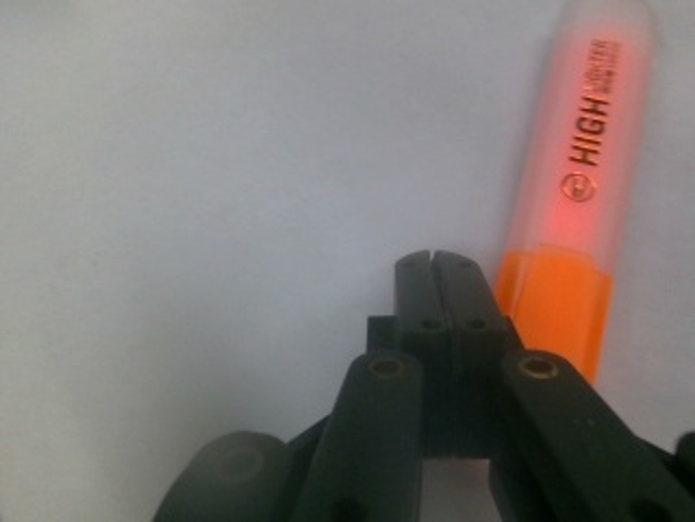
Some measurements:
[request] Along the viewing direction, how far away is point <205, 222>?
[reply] Around 13.0 centimetres
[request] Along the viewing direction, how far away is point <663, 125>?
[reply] Around 11.8 centimetres
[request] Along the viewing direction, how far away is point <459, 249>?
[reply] Around 11.6 centimetres
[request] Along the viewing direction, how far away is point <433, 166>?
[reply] Around 12.5 centimetres
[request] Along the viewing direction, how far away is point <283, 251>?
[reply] Around 12.4 centimetres
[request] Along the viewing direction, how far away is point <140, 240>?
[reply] Around 13.1 centimetres
